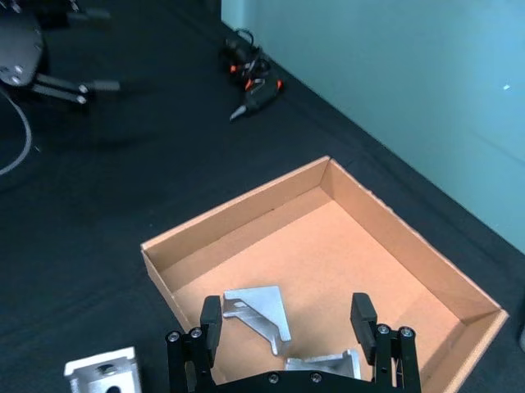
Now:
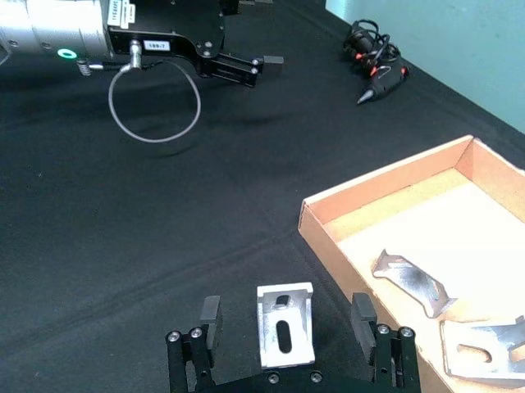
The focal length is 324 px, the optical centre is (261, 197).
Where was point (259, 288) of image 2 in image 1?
[68, 365]
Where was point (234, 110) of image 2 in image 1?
[90, 131]
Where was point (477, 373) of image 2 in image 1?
out of view
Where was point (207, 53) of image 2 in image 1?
[16, 80]
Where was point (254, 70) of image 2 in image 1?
[81, 99]
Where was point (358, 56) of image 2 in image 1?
[232, 68]
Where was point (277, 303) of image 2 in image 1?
[104, 370]
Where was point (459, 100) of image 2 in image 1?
[331, 113]
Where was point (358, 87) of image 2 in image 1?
[235, 100]
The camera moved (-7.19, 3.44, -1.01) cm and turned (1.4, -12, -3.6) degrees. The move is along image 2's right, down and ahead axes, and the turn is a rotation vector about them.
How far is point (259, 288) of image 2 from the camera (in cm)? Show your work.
Match in image 1: (68, 365)
Lens distortion: small
Corrected for the turn = (68, 365) rotated by (-1.4, 12, 3.6) degrees = (140, 349)
Shift in x = 140 - 259 = -119 px
Pixels from centre = 140 - 261 = -121 px
Depth = (focal length · move right - pixels from centre · move ahead) / shift = (324 · (-7.19) - (-121) · (-1.01)) / (-119) = (-2329.56 - 122.21) / (-119) = -2451.77 / (-119) = 20.6 cm
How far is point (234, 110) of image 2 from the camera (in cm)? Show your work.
Match in image 1: (90, 131)
Lens distortion: small
Corrected for the turn = (90, 131) rotated by (-1.4, 12, 3.6) degrees = (173, 136)
Shift in x = 173 - 234 = -61 px
Pixels from centre = 173 - 261 = -88 px
Depth = (focal length · move right - pixels from centre · move ahead) / shift = (324 · (-7.19) - (-88) · (-1.01)) / (-61) = (-2329.56 - 88.88) / (-61) = -2418.44 / (-61) = 39.6 cm
